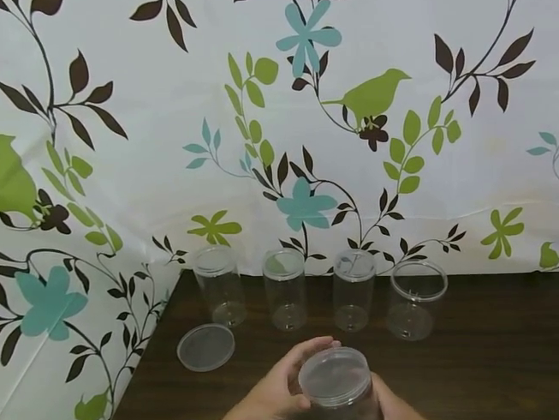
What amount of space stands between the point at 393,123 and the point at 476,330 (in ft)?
1.637

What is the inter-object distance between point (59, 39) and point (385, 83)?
1.214 ft

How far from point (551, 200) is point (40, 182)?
74.6 centimetres

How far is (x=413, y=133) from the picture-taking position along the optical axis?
0.538 m

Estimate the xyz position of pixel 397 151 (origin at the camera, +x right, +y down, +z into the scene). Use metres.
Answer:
(0.175, -0.097, 0.563)

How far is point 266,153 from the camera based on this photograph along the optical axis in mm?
613

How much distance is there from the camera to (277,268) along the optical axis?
2.662ft

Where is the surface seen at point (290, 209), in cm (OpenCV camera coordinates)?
(2.1, -0.1, 68.9)

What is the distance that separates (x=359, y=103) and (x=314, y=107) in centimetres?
6.1

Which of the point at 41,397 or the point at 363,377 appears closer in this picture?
the point at 363,377

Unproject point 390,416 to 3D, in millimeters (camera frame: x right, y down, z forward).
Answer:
(133, 276, 445)

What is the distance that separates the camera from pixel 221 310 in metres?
0.794

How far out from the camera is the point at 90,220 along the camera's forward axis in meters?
0.533

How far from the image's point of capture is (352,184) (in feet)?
2.059

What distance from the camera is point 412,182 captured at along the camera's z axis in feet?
1.957

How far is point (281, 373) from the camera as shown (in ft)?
1.539

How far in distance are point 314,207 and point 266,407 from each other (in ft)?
1.153

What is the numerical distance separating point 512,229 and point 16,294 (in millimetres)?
774

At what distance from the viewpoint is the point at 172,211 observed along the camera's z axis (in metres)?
0.701

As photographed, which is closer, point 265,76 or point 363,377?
point 363,377
